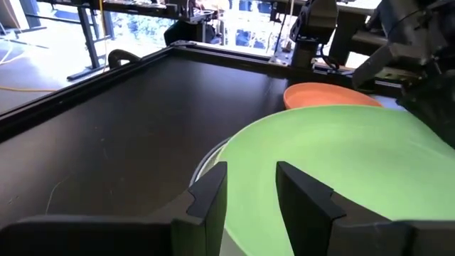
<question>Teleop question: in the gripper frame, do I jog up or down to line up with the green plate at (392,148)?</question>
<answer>down</answer>
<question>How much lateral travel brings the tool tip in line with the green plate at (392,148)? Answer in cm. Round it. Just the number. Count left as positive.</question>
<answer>-18</answer>
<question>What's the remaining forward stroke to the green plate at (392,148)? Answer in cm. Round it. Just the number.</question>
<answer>15</answer>
